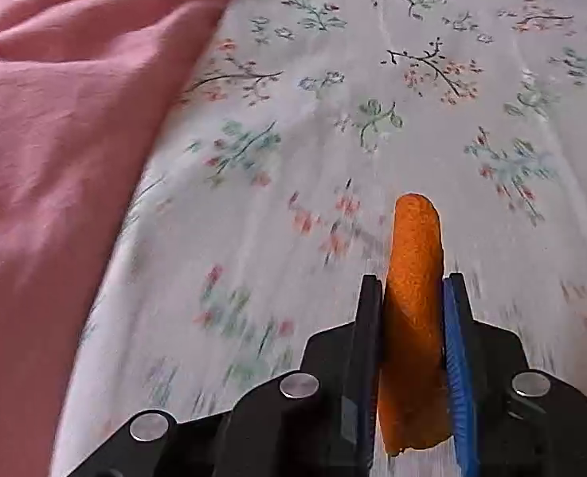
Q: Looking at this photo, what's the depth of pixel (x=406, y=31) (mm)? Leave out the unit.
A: 255
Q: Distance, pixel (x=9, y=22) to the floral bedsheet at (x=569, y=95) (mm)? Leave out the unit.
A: 308
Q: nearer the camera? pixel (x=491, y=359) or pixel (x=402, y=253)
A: pixel (x=491, y=359)
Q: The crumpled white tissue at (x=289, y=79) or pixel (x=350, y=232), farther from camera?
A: not found
